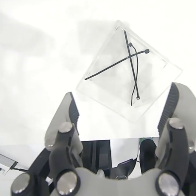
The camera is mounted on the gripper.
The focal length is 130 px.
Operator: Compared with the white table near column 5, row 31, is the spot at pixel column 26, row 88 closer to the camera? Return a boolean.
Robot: False
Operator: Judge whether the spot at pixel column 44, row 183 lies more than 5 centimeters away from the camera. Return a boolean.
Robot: True
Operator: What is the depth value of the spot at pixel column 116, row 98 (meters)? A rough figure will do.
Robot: About 0.21 meters from the camera.
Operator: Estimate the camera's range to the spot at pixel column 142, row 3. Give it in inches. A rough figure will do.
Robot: Estimated at 6 inches.
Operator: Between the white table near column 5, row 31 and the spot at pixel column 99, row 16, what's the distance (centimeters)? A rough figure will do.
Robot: Just about 13 centimeters.
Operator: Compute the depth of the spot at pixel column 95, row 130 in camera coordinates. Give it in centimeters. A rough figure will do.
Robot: Estimated at 25 centimeters.
